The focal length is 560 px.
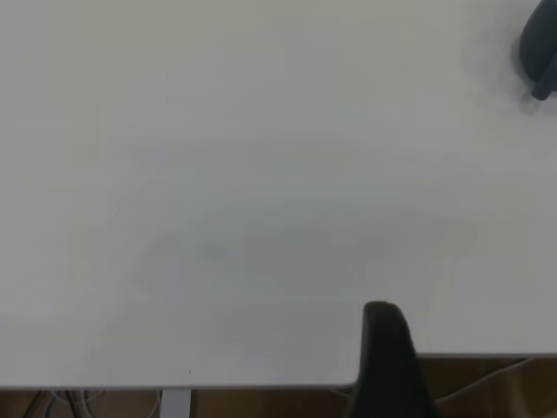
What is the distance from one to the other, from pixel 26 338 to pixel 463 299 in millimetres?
369

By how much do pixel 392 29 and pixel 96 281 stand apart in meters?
0.393

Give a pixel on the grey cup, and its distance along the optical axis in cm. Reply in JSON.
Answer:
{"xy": [551, 43], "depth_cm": 50.2}

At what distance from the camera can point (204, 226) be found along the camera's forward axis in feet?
1.680

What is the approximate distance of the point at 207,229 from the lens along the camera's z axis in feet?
1.677

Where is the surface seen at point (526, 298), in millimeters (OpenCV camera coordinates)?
(213, 77, 483)

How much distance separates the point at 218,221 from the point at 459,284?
0.722ft

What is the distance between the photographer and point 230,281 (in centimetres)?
49.0

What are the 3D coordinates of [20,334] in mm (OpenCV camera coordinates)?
(-213, 104, 473)

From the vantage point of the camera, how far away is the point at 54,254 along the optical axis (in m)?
0.502

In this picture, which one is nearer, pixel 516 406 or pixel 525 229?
pixel 525 229

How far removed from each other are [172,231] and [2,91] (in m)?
0.236

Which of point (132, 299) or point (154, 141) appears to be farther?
point (154, 141)

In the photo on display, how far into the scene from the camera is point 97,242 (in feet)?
1.661

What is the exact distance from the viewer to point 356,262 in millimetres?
497

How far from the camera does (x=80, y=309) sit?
18.97 inches

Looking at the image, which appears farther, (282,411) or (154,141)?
(282,411)

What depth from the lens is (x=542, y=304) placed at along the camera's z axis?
48.0 cm
